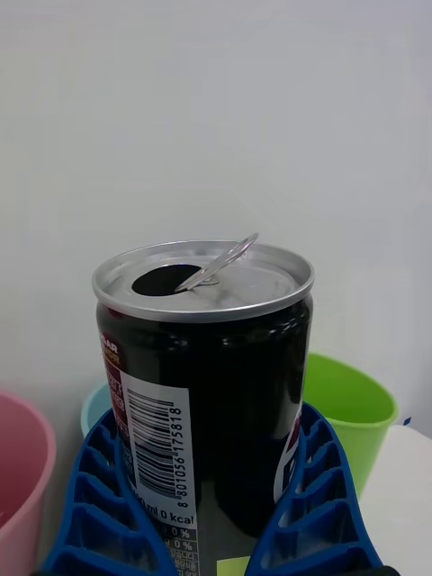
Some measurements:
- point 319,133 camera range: 15 inches
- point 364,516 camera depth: 20 inches
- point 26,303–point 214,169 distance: 8 inches
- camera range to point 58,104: 10 inches
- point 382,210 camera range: 19 inches
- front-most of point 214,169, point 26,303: point 26,303
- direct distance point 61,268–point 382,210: 16 inches
